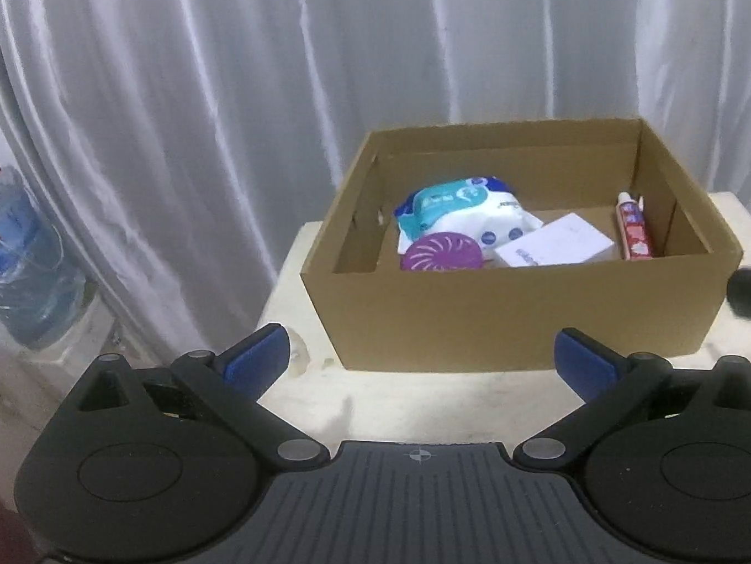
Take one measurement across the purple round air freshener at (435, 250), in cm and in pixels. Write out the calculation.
True size ~ 6.2 cm
Endpoints: (405, 252), (481, 249)
Apparent size = sqrt((481 - 405)**2 + (252 - 249)**2) = 76 px
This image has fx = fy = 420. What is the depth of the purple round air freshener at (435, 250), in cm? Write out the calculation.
Depth = focal length * true size / apparent size = 420 * 6.2 / 76 = 34.3 cm
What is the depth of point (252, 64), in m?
0.531
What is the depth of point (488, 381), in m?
0.306
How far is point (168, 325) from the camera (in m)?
0.809
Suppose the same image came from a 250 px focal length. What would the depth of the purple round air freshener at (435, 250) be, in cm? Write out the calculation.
Depth = focal length * true size / apparent size = 250 * 6.2 / 76 = 20.4 cm
